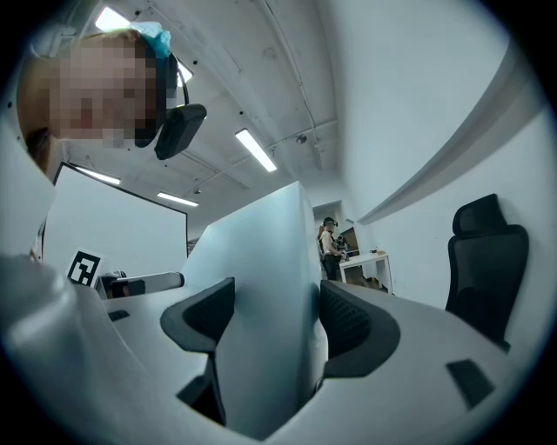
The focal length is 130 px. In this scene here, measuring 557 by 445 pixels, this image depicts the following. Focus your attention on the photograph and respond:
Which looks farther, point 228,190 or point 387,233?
point 228,190

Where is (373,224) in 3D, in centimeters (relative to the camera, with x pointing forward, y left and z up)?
(211.6, -184.6, -10.8)

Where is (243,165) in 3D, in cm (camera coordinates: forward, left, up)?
(330.6, 83.2, 141.8)

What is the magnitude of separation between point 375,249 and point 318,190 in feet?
6.666

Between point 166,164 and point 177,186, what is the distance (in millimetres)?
1215

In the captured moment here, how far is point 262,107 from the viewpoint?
1728mm

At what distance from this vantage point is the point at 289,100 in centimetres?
165.7

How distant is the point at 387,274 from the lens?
1665 mm

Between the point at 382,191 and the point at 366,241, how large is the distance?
1.870 meters

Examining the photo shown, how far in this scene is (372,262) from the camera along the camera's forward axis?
2.510m

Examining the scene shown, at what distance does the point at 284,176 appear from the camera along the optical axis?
13.056 ft

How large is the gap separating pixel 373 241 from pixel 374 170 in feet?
5.348

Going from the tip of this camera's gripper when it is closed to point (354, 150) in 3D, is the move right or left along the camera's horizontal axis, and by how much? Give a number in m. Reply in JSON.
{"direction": "right", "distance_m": 1.209}

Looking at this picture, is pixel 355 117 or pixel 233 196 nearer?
pixel 355 117

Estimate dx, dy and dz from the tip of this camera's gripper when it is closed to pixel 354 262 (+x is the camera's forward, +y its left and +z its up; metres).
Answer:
(1.759, -1.288, -0.654)

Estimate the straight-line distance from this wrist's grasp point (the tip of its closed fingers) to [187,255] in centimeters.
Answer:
142.8

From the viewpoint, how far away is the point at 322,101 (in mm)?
1526

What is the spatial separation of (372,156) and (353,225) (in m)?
2.239

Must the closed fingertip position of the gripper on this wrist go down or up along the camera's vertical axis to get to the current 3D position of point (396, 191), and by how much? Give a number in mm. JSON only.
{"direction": "up", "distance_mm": 314}

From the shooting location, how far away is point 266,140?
7.755ft

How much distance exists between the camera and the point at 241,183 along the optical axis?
13.317ft

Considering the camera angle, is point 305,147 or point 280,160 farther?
point 280,160

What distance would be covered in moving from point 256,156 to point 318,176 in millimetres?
2046

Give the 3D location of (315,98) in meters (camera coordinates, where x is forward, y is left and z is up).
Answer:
(1.488, -0.599, 1.768)

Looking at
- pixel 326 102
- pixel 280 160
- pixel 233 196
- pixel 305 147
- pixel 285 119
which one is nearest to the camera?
pixel 326 102

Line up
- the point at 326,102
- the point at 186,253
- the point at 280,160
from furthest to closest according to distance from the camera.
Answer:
the point at 280,160 > the point at 326,102 > the point at 186,253

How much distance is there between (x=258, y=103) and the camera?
1.642m
